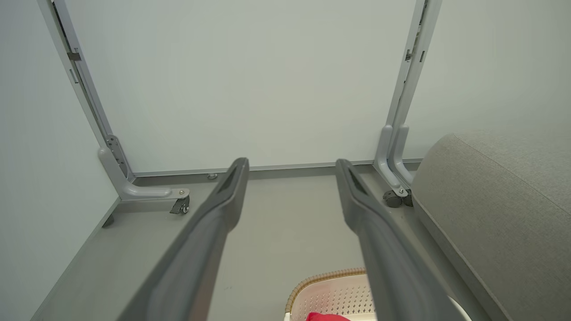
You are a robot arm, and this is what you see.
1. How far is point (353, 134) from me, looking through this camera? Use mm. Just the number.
820
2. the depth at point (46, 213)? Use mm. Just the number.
427
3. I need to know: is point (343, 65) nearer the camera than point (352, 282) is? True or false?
False.
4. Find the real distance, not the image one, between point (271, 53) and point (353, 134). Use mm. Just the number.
414
